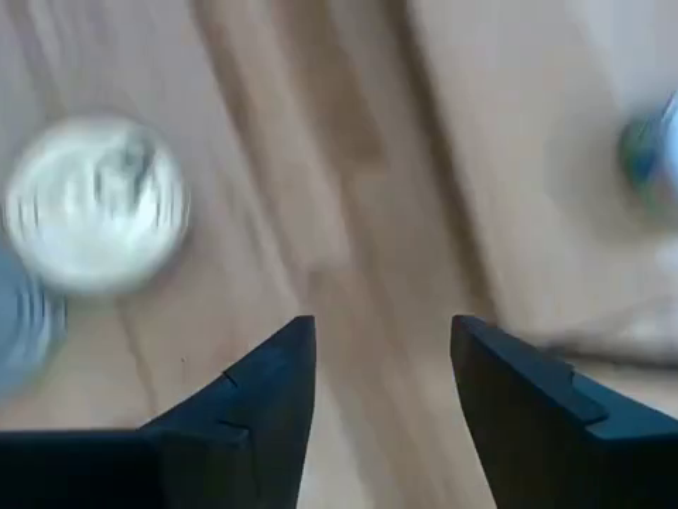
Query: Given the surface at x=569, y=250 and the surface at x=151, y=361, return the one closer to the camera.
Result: The surface at x=151, y=361.
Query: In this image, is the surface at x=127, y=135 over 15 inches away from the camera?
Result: No.
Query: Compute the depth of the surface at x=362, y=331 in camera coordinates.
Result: 10.7 inches.
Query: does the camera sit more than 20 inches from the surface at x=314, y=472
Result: No.
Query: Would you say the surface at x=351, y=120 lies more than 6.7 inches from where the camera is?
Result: Yes.
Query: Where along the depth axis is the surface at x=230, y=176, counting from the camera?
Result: 10.6 inches.
